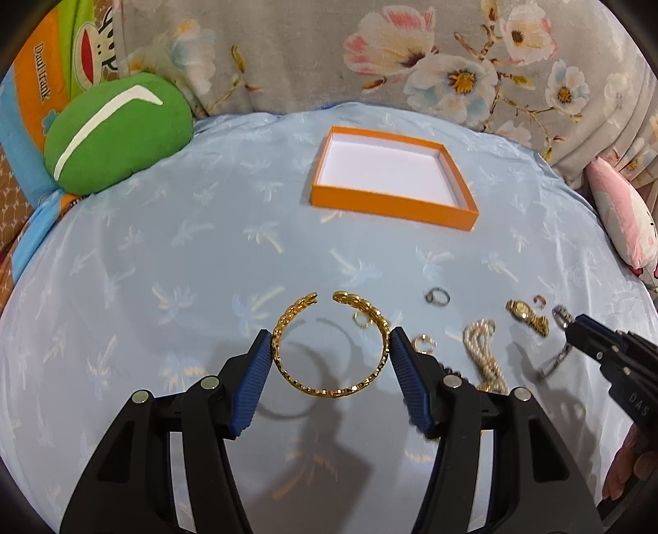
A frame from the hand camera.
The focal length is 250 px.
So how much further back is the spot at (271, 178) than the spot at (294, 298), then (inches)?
5.1 in.
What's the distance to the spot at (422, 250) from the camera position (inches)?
10.1 in.
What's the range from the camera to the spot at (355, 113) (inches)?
17.6 in.
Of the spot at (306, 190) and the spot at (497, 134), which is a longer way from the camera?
The spot at (497, 134).
